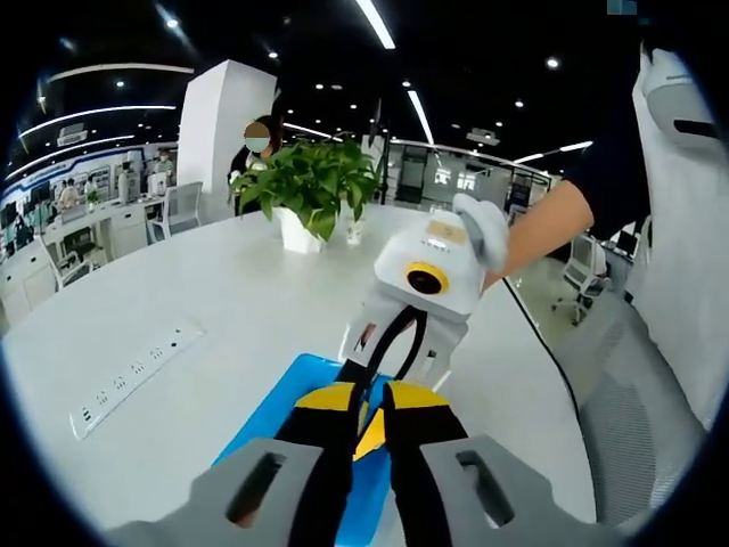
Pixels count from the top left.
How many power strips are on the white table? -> Just one
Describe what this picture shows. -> A wide-angle view of an office shows two grippers, one of them held by a gloved hand, meeting over a blue tray on a white table, with a leafy potted plant and a power strip nearby.
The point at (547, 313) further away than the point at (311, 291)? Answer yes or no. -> yes
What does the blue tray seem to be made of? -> Probably plastic
